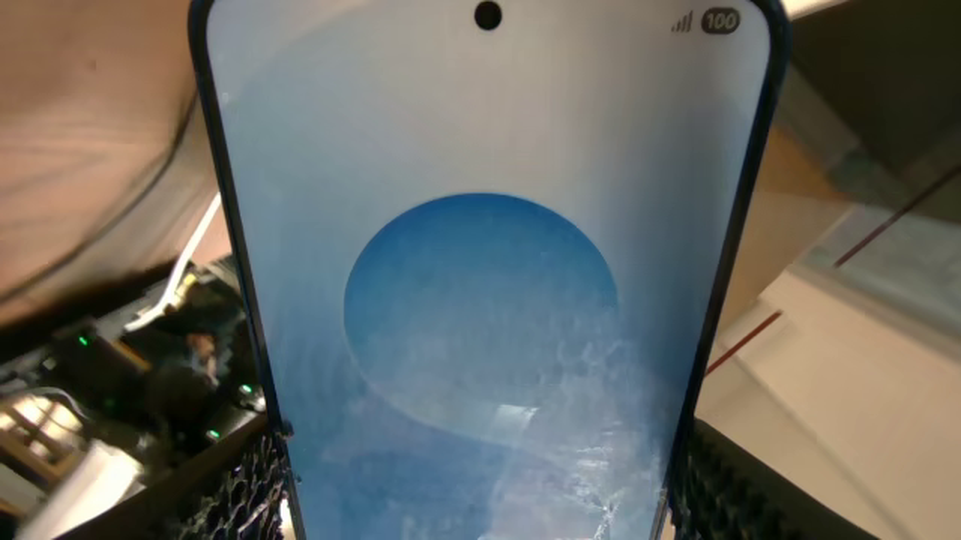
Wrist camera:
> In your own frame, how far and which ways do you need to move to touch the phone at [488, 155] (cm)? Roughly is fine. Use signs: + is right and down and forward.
0, -6, 0
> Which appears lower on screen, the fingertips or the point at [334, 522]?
the point at [334, 522]
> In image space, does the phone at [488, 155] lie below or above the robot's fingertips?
above
